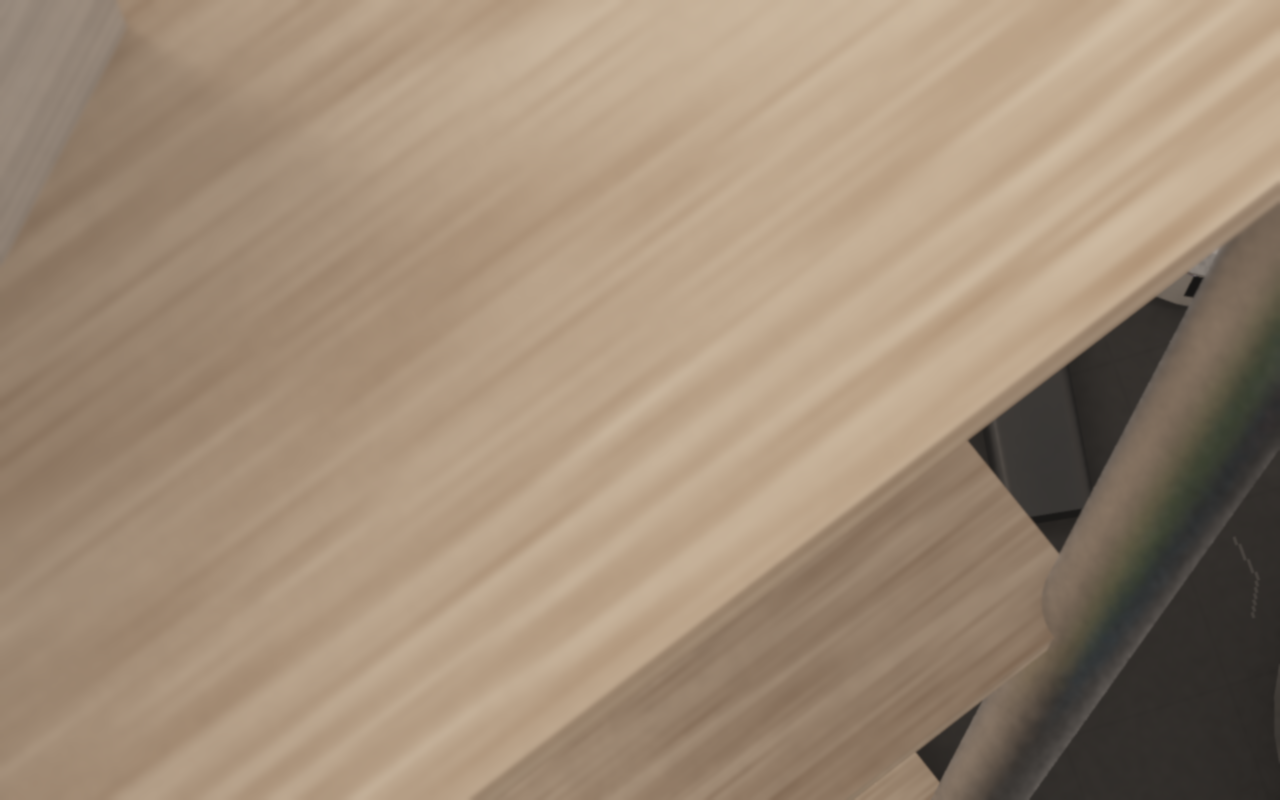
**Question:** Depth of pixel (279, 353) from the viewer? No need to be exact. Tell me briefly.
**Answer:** The camera sees pixel (279, 353) at a depth of 334 millimeters.

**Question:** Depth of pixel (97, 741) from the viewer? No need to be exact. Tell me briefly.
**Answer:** The camera sees pixel (97, 741) at a depth of 327 millimeters.

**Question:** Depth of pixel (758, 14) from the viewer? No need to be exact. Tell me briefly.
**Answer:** The camera sees pixel (758, 14) at a depth of 340 millimeters.

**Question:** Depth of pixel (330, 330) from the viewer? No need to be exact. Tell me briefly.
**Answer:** The camera sees pixel (330, 330) at a depth of 334 millimeters.

